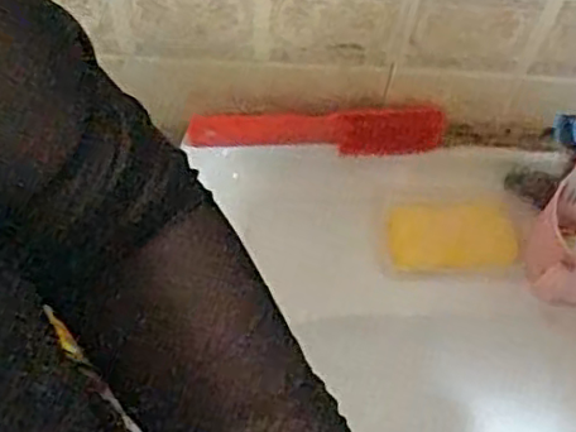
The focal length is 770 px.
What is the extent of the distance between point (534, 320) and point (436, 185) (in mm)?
135

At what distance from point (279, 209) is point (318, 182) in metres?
0.04

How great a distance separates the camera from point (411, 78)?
587 mm

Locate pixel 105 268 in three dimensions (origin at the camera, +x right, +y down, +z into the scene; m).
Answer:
(-0.072, 0.020, 0.321)

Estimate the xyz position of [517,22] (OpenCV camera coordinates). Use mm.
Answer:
(161, -136, 521)

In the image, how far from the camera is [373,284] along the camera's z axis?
629mm

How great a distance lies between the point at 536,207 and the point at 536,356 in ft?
0.39

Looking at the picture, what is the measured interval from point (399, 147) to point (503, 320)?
0.17 meters

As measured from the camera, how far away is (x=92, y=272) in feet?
1.04

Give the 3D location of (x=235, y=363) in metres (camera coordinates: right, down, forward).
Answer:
(-0.022, 0.063, 0.351)

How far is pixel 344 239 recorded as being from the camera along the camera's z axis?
0.63 meters

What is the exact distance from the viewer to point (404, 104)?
61.5 cm

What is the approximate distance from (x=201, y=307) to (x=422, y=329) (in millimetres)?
320

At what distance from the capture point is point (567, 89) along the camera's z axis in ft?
1.96

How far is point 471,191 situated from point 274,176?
0.17m

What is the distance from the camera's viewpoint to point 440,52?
556mm

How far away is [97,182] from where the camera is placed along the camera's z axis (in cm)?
31.4

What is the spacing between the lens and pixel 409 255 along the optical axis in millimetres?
633
